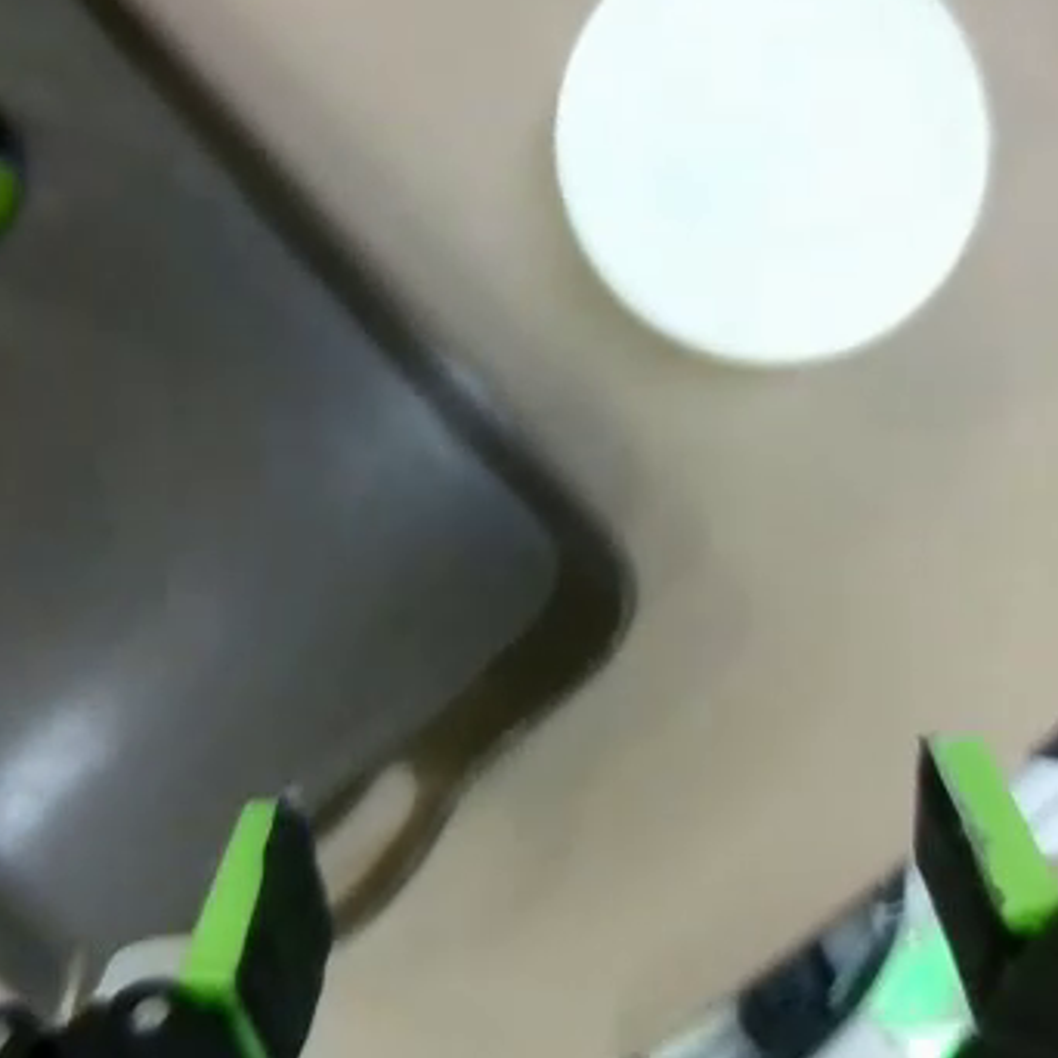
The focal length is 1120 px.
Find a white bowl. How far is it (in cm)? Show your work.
Position in the image: (778, 140)
Endpoints: (555, 140), (991, 140)
Size in the image = 991 - 555 = 436 px
Real size ≈ 11.5 cm
Depth = focal length × real size / size in the image = 1120 × 11.5 / 436 = 29.5 cm
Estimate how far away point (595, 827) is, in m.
0.345
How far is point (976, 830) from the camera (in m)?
0.105
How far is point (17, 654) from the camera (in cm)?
34.4
